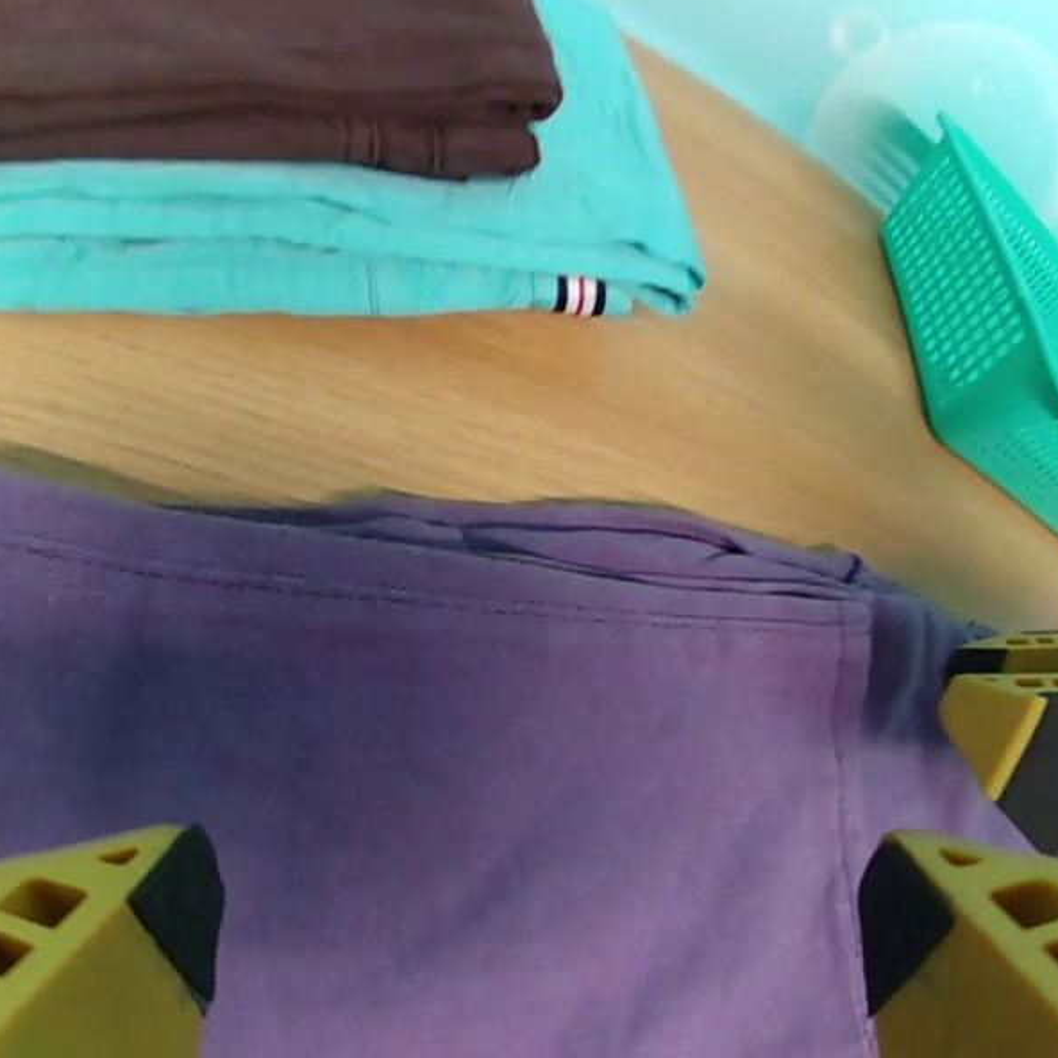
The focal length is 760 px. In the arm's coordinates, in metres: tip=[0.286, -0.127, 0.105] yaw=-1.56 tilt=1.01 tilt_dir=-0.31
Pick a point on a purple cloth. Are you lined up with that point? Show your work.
Purple cloth: pixel (544, 780)
Going straight down, the gripper lands at: (378, 872)
Offset right in the picture ~ 0.045 m
Offset up in the picture ~ 0.028 m
Picture right, in the arm's axes = (cos(yaw), sin(yaw)) = (cos(-1.56), sin(-1.56)) = (0.011, -1.000)
Picture up, in the arm's axes = (-sin(yaw), cos(yaw)) = (1.000, 0.011)
Move = offset right * picture right + offset up * picture up = 0.045 * (0.011, -1.000) + 0.028 * (1.000, 0.011) = (0.028, -0.045) m
Target = tip + move = (0.286, -0.127) + (0.028, -0.045) = (0.314, -0.172) m
Length of the move = sqrt(0.028**2 + (-0.045)**2) = 0.053 m
Lined up (within 0.02 m)? 0.053 >= 0.02, so no
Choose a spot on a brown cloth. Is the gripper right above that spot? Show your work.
Brown cloth: pixel (401, 70)
Going straight down, the gripper lands at: (378, 872)
Offset right in the picture ~ -0.037 m (as if seen from straight overhead; perspective puts the point's pixel right of the landing spot)
Offset up in the picture ~ 0.215 m
Picture right, in the arm's axes = (cos(yaw), sin(yaw)) = (cos(-1.56), sin(-1.56)) = (0.011, -1.000)
Picture up, in the arm's axes = (-sin(yaw), cos(yaw)) = (1.000, 0.011)
Move = offset right * picture right + offset up * picture up = -0.037 * (0.011, -1.000) + 0.215 * (1.000, 0.011) = (0.215, 0.039) m
Target = tip + move = (0.286, -0.127) + (0.215, 0.039) = (0.501, -0.088) m
Length of the move = sqrt(0.215**2 + 0.039**2) = 0.219 m
Lined up (within 0.02 m)? 0.219 >= 0.02, so no
